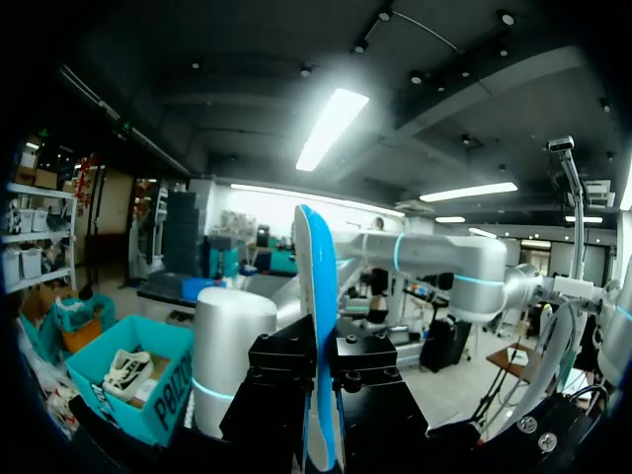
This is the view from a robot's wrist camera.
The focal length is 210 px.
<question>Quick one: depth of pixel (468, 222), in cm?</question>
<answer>491.8 centimetres.</answer>
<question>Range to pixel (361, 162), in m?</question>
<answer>It's 3.342 metres away.</answer>
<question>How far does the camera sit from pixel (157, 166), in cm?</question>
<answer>I'd estimate 348.4 centimetres.</answer>
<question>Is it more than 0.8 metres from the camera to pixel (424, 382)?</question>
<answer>yes</answer>
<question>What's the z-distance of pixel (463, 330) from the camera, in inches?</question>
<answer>The camera is 66.9 inches from pixel (463, 330).</answer>
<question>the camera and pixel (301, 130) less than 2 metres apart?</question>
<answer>no</answer>
